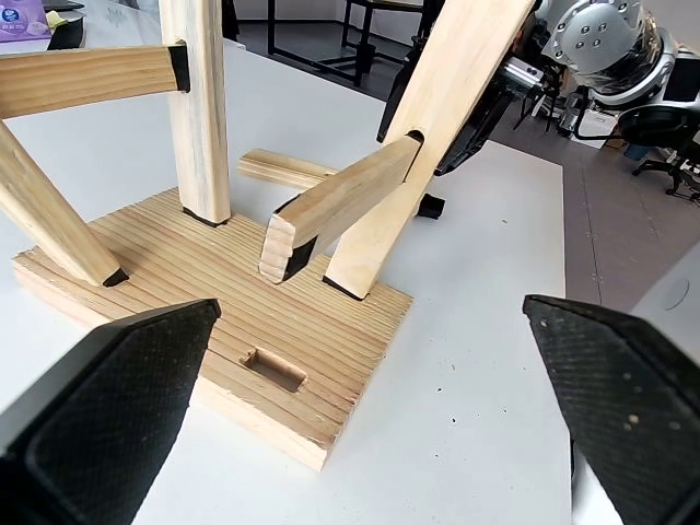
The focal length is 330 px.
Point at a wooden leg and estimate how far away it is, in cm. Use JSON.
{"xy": [190, 21], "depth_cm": 19.0}
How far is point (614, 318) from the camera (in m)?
0.07
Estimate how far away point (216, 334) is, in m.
0.19
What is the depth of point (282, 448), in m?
0.18
